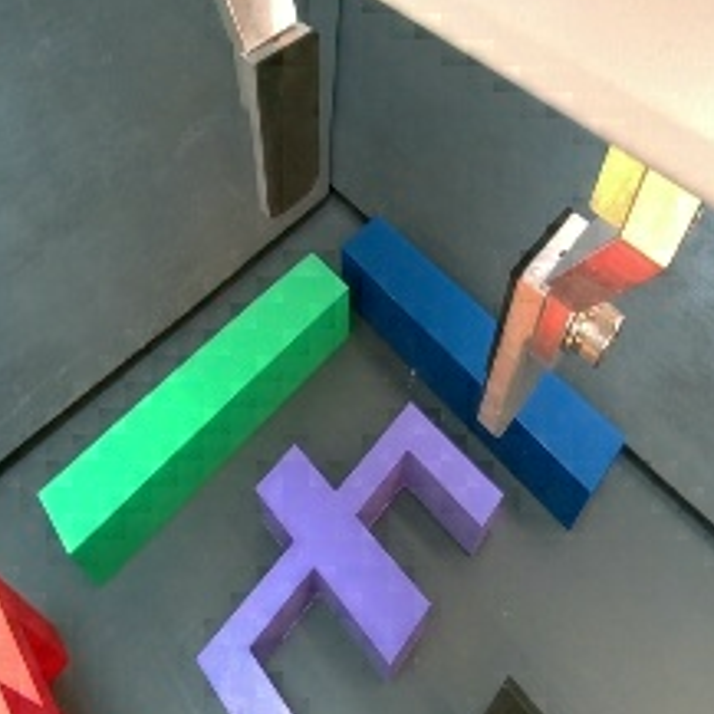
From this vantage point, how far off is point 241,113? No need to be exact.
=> ~0.39 m
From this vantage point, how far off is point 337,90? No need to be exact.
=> ~0.41 m
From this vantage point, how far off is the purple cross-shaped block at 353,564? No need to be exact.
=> ~0.26 m
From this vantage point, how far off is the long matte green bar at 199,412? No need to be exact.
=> ~0.29 m
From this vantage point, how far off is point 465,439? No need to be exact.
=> ~0.33 m
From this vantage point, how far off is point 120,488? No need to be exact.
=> ~0.27 m
